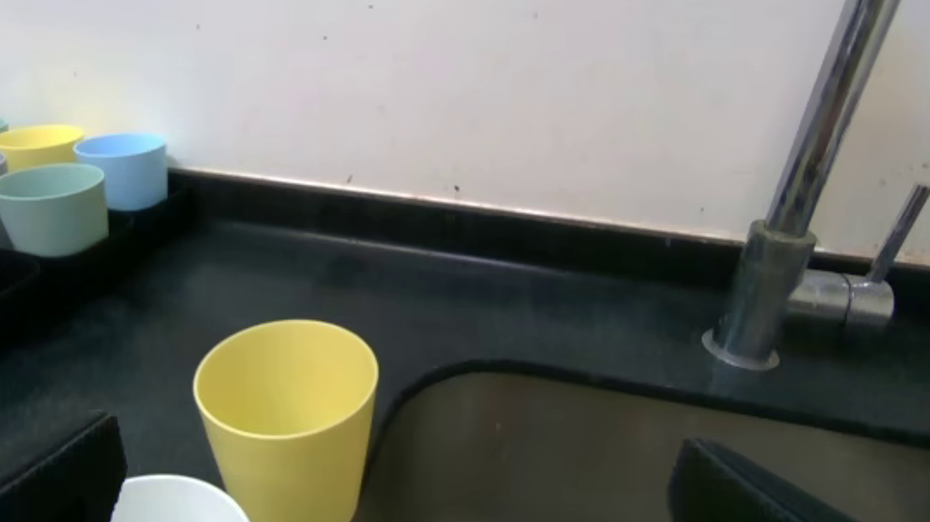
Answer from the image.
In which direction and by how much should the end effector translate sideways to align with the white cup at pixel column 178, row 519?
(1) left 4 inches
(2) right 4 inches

(1)

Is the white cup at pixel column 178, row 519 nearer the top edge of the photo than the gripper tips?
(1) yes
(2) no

(2)

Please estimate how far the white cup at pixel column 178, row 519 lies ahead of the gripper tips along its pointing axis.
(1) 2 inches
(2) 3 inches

(2)

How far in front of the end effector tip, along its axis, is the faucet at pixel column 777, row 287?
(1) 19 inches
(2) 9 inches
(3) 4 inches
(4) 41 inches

(2)

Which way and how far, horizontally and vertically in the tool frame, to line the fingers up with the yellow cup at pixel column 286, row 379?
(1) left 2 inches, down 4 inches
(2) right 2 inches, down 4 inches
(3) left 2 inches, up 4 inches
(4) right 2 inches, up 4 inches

(1)

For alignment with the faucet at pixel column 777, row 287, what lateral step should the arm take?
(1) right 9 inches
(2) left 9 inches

(1)

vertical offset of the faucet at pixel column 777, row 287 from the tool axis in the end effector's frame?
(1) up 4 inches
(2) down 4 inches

(2)

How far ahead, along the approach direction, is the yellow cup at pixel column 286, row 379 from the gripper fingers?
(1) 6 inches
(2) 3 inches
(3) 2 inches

(1)

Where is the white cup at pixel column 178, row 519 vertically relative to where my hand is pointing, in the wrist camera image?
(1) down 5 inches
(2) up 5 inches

(1)

